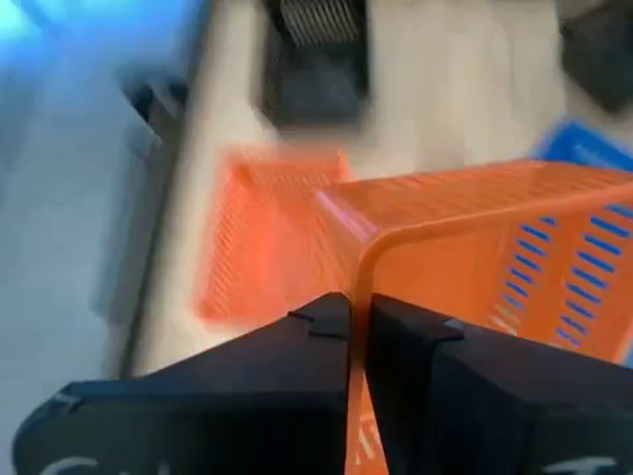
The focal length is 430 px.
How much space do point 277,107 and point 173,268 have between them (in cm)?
20.2

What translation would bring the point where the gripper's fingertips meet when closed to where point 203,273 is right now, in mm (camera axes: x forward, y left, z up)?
(255, 107, -11)

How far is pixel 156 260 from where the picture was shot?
1.425 ft

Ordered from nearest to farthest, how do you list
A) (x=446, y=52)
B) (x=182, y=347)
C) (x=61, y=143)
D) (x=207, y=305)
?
(x=207, y=305) < (x=182, y=347) < (x=446, y=52) < (x=61, y=143)

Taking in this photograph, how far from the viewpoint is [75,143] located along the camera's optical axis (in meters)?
1.304

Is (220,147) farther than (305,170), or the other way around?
(220,147)

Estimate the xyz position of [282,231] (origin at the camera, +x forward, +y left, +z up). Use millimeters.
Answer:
(415, 32, 6)

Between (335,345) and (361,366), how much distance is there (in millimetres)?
33

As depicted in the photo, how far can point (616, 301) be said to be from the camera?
0.474 feet

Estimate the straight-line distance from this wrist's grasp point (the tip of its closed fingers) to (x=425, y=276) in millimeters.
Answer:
60

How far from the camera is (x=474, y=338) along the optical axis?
0.063 m

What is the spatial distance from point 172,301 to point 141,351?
5.3 centimetres

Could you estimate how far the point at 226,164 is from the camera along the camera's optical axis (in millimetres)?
405

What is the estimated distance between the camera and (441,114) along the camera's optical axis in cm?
44.1

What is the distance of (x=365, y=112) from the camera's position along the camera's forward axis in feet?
1.488

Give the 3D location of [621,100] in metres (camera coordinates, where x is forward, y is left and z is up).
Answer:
(0.400, -0.291, 0.130)

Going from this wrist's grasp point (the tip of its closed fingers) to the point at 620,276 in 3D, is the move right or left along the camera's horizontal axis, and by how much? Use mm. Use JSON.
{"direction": "right", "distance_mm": 91}

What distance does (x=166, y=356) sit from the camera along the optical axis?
395 millimetres

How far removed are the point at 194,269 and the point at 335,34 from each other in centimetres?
30.4

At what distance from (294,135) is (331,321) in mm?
407

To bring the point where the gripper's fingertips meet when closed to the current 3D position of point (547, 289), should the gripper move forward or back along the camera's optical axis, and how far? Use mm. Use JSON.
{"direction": "forward", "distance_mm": 48}

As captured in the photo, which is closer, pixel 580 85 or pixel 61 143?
pixel 580 85

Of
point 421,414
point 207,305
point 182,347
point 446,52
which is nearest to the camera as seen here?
point 421,414

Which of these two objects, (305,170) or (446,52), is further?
(446,52)

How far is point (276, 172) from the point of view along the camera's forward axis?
0.407 meters

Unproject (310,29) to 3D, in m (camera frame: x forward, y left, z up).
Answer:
(0.491, 0.007, 0.239)

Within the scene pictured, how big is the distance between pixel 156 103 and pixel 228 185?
167mm
